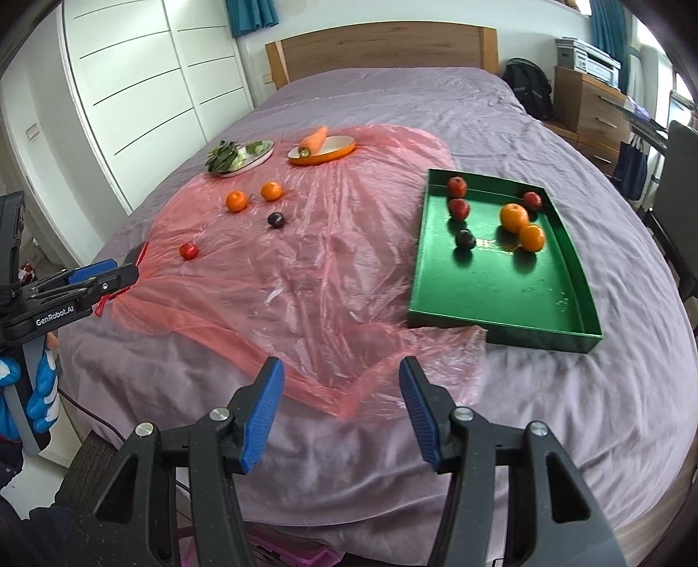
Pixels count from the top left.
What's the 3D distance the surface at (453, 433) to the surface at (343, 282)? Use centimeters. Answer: 23.8 centimeters
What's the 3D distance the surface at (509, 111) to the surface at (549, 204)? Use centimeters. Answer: 87.6 centimeters
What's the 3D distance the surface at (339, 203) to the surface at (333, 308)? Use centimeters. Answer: 20.0 centimeters
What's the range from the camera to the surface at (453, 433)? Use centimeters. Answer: 7.1 centimeters
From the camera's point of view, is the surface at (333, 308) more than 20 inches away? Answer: nope
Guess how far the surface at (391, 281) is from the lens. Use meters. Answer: 0.288 meters
